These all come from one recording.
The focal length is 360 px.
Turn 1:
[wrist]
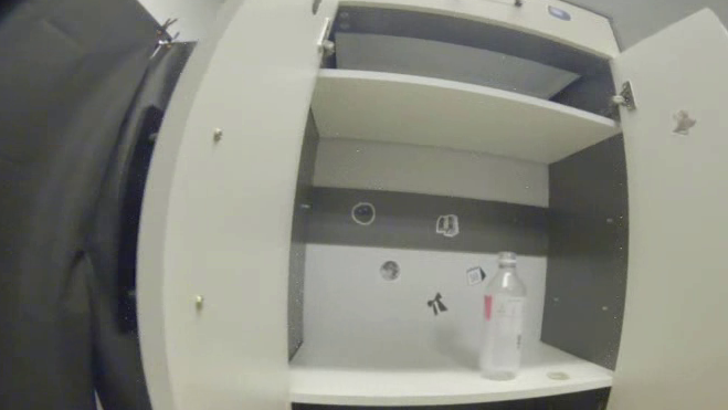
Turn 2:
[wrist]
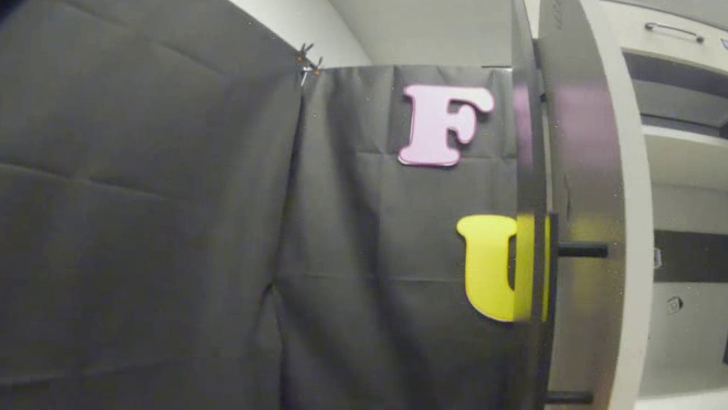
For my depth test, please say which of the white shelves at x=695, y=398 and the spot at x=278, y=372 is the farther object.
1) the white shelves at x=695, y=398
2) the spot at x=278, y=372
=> 2
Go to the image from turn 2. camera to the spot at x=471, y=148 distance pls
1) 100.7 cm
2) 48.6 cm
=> 1
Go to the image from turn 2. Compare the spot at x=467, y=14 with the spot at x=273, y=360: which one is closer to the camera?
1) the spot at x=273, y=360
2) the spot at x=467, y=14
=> 1
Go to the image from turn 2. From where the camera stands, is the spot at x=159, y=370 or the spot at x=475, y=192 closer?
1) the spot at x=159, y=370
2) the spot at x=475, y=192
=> 1
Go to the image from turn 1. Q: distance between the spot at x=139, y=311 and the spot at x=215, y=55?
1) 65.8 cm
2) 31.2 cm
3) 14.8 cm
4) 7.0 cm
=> 3
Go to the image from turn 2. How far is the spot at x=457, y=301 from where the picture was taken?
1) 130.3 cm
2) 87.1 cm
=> 2
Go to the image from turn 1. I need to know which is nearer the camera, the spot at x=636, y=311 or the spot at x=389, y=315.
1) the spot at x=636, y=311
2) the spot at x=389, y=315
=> 1
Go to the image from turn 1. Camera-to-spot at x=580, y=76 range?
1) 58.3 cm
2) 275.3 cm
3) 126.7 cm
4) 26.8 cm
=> 1
